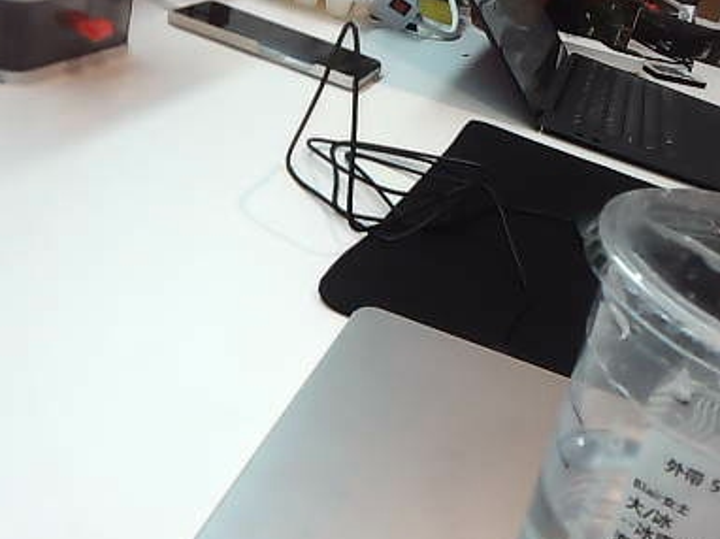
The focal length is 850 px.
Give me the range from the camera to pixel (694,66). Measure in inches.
47.2
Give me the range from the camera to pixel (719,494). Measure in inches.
6.9
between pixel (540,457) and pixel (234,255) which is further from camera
pixel (234,255)
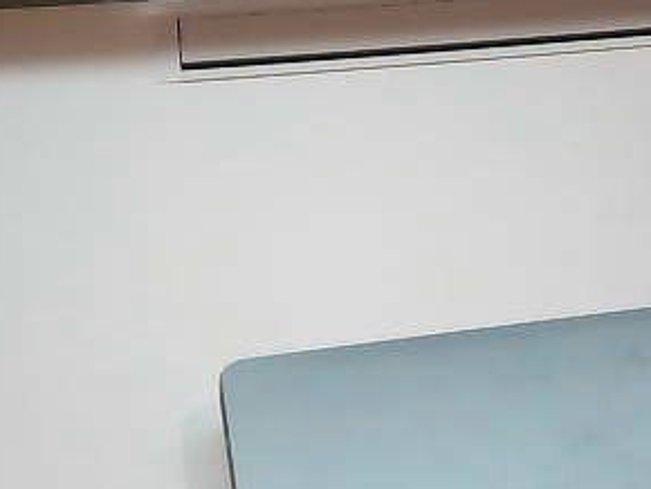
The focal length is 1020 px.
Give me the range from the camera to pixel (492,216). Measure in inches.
17.4
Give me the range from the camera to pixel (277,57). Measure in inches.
23.8
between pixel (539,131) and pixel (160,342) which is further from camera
pixel (539,131)
